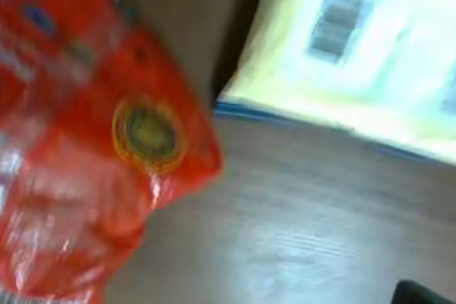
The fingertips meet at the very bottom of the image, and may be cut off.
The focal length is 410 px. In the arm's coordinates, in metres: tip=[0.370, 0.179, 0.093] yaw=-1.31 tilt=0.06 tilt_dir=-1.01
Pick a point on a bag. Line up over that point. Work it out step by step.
Bag: pixel (76, 145)
Spot straight below the gripper: (181, 166)
Offset right in the image ≈ -0.038 m
Offset up in the image ≈ 0.011 m
Image right, in the arm's axes = (cos(yaw), sin(yaw)) = (cos(-1.31), sin(-1.31)) = (0.258, -0.966)
Image up, in the arm's axes = (-sin(yaw), cos(yaw)) = (0.966, 0.258)
Move = offset right × image right + offset up × image up = -0.038 × (0.258, -0.966) + 0.011 × (0.966, 0.258) = (0.001, 0.040) m
Target = tip + move = (0.370, 0.179) + (0.001, 0.040) = (0.371, 0.219) m
Distance to move = √(0.001² + 0.040²) = 0.040 m
Lined up before moving (within 0.02 m)? 0.040 ≥ 0.02, so no
